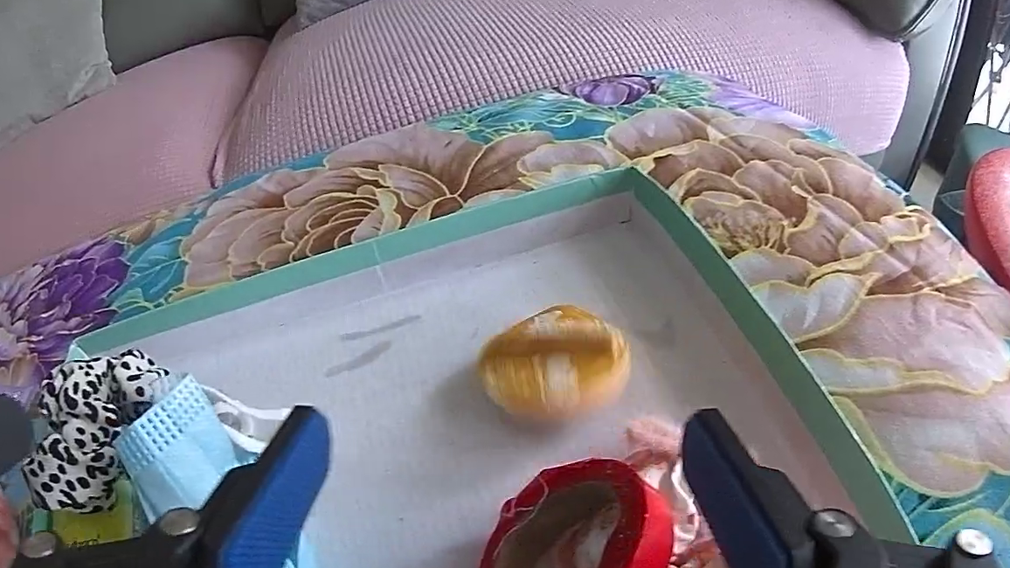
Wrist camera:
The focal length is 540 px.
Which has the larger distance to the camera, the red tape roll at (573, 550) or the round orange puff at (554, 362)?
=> That's the round orange puff.
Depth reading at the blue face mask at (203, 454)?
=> Estimated at 12.1 cm.
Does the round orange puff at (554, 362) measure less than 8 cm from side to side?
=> Yes.
